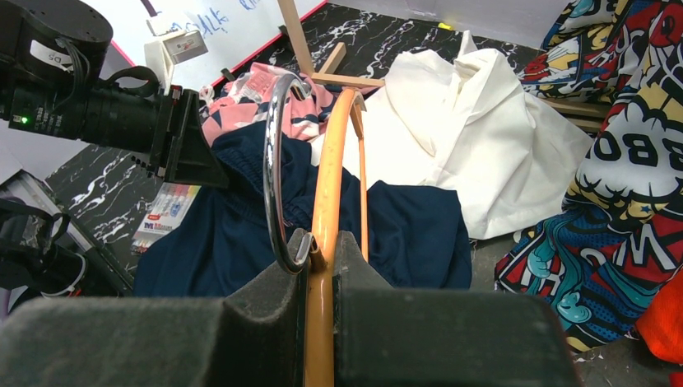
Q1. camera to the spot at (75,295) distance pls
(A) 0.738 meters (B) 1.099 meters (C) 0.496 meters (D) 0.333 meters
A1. (C)

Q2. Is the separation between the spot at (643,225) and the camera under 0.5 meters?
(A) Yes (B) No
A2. (A)

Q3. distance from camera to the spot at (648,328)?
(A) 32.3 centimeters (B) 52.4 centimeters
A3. (A)

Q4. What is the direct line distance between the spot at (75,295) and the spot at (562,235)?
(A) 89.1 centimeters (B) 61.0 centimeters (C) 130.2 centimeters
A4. (B)

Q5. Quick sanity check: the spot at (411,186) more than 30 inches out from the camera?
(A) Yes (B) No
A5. (B)

